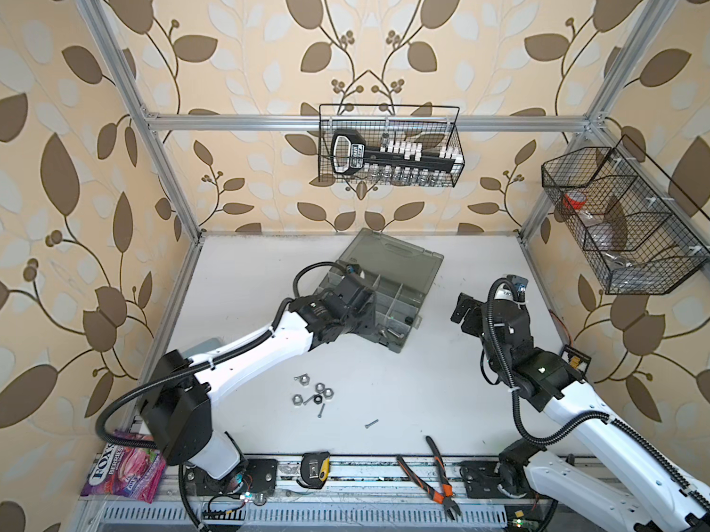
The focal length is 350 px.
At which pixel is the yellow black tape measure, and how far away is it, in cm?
(313, 463), 74.5 cm
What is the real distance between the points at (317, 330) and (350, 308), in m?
0.09
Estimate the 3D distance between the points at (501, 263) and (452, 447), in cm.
63.0
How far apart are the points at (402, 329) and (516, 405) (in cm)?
44.5
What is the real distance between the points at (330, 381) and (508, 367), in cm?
47.4
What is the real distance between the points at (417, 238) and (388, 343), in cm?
44.2
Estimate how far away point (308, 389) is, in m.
0.89
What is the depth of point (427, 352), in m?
0.94
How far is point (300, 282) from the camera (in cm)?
73.5
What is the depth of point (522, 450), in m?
0.67
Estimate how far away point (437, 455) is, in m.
0.77
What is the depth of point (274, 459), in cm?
78.1
